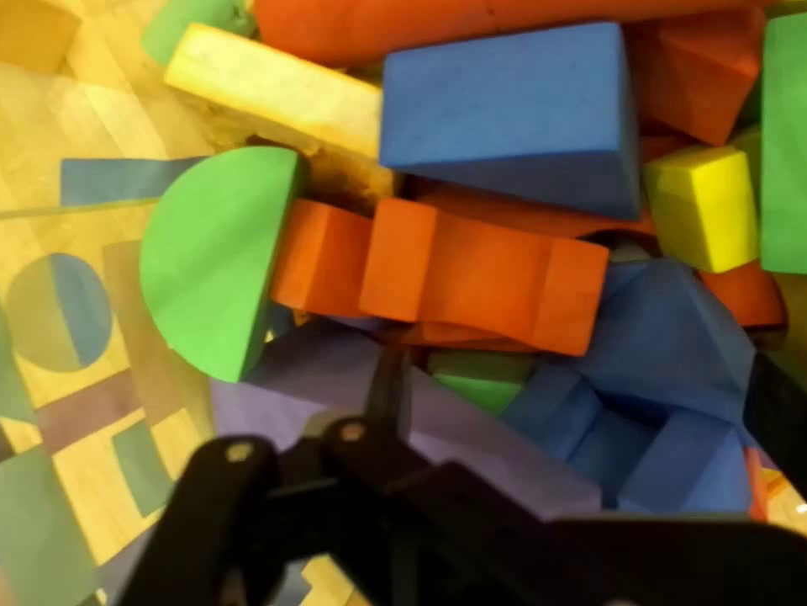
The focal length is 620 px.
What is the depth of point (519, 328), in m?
0.204
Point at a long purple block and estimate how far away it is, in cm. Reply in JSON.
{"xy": [477, 428], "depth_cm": 20.5}
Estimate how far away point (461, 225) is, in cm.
20.5
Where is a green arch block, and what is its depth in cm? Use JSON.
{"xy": [804, 168], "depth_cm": 18.2}
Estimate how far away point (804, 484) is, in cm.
13.4
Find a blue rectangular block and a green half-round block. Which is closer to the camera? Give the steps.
Blue rectangular block: pixel (510, 106), depth: about 17.5 cm
Green half-round block: pixel (212, 261), depth: about 20.1 cm
Compare the depths: 17.5 < 20.1
Answer: blue rectangular block
